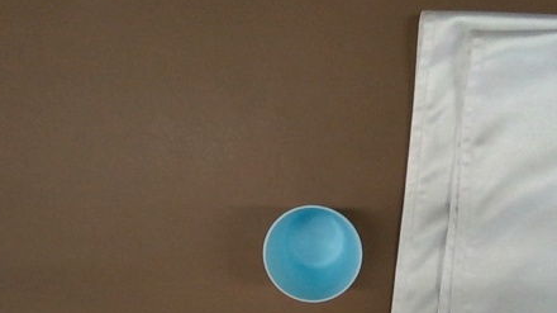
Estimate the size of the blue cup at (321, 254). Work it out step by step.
Real span ≈ 8.4 cm
Endpoints: (263, 254), (361, 254)
Apparent span = 361 - 263 = 98 px
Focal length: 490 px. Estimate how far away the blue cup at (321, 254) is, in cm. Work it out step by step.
Depth = focal length · real span / apparent span = 490 · 8.4 / 98 = 42.0 cm
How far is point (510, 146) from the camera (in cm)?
44.1
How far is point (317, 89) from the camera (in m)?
0.450
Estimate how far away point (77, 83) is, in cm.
46.1
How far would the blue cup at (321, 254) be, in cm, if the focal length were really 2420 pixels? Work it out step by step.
Depth = focal length · real span / apparent span = 2420 · 8.4 / 98 = 207.4 cm
